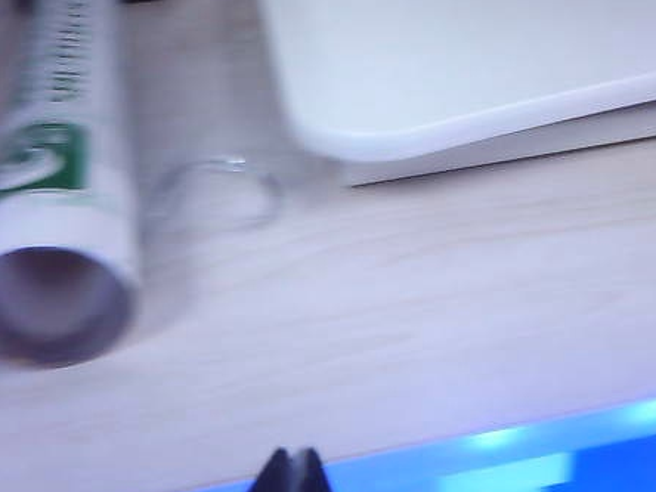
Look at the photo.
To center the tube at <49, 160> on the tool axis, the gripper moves 13.5 cm left and 5.3 cm down.
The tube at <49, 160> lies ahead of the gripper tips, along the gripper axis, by 20.8 cm.
